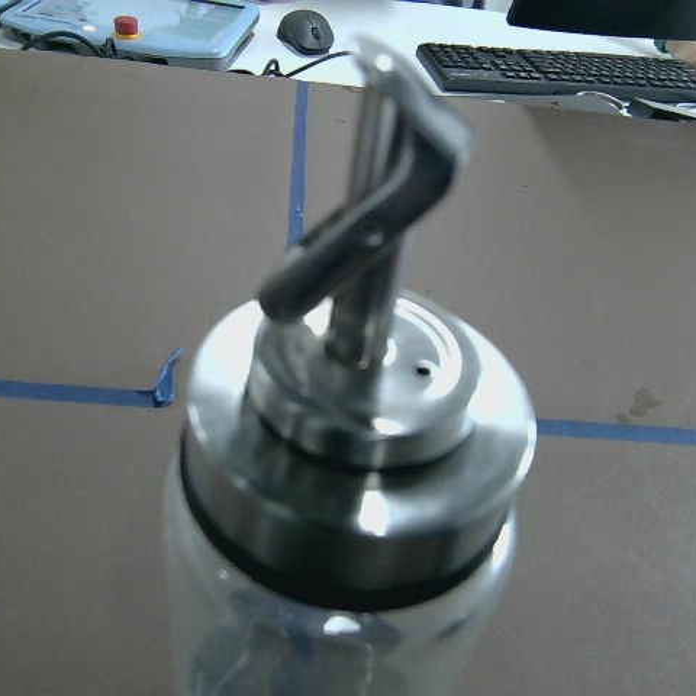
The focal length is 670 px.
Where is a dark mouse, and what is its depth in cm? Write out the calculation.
Location: (305, 29)
Endpoints: (277, 32), (332, 32)
Size in the image = 332 - 277 = 55 px
Real size ≈ 8.0 cm
Depth = focal length × real size / size in the image = 670 × 8.0 / 55 = 97.5 cm
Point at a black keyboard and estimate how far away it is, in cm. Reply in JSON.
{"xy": [460, 68], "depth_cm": 92.5}
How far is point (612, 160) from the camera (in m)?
0.565
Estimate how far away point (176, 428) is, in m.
0.301
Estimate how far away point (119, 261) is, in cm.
38.6
